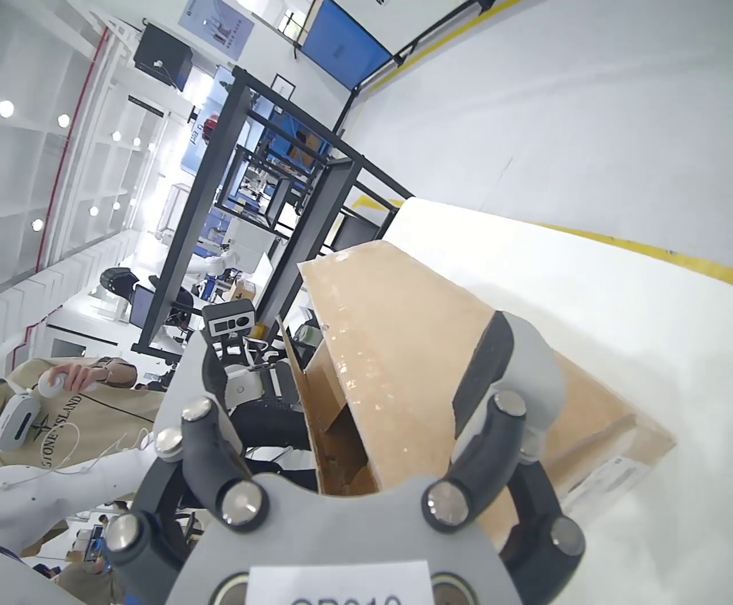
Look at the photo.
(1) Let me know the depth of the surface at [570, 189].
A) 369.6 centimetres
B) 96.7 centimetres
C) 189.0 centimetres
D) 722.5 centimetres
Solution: B) 96.7 centimetres
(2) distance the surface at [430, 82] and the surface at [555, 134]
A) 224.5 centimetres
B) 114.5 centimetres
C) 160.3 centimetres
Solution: C) 160.3 centimetres
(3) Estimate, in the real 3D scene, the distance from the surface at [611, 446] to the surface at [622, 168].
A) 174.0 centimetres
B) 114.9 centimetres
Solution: B) 114.9 centimetres
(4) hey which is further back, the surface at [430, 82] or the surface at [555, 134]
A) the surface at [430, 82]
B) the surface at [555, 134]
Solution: A) the surface at [430, 82]
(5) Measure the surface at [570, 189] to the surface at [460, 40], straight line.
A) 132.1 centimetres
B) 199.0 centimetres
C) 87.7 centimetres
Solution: B) 199.0 centimetres
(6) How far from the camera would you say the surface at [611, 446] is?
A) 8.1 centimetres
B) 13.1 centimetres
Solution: B) 13.1 centimetres
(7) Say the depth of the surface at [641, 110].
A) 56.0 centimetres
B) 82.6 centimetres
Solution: B) 82.6 centimetres
